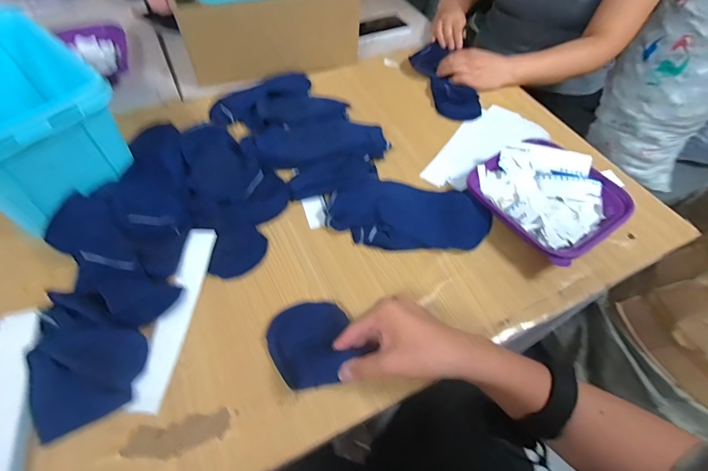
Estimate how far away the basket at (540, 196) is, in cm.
54.3
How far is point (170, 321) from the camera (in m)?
0.429
